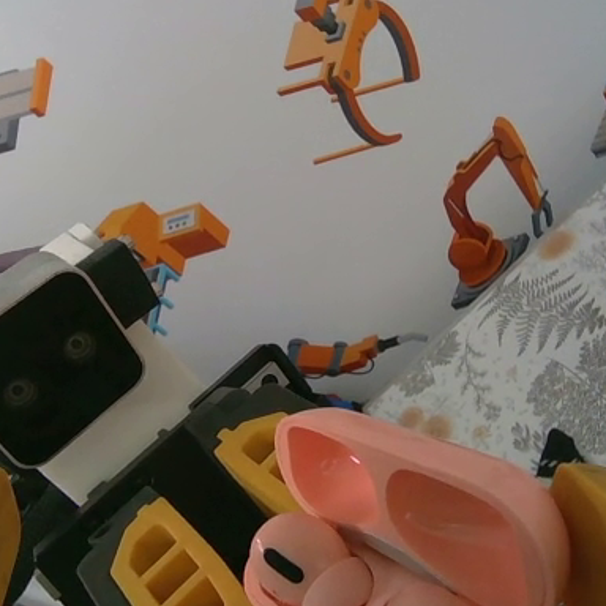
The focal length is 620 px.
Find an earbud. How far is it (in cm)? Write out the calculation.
Pixel: (302, 562)
Endpoints: (278, 600), (340, 538)
Span in pixels = sqrt((340 - 278)**2 + (600 - 538)**2) = 88 px
Physical span ~ 1.5 cm
Depth = focal length * physical span / span in pixels = 620 * 1.5 / 88 = 10.6 cm
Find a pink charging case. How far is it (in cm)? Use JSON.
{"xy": [460, 519], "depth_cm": 9.2}
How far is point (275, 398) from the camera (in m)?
0.169
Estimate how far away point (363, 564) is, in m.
0.106
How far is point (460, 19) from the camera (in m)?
0.662
